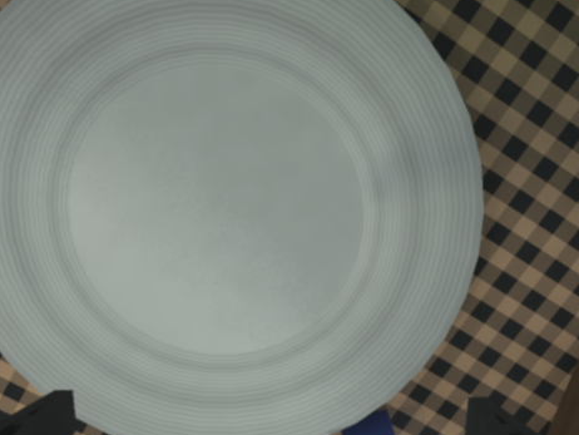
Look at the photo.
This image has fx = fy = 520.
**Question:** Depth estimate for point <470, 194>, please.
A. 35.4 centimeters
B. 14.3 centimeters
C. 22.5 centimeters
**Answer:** C

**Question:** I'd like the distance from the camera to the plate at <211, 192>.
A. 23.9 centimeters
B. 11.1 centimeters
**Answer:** A

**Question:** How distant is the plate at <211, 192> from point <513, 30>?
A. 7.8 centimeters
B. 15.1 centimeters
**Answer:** B

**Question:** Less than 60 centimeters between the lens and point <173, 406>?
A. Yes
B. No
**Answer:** A

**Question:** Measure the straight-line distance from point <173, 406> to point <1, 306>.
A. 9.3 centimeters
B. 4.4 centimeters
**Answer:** A

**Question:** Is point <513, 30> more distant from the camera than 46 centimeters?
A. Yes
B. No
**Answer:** B

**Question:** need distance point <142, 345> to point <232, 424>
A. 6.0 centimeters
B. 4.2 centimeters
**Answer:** A

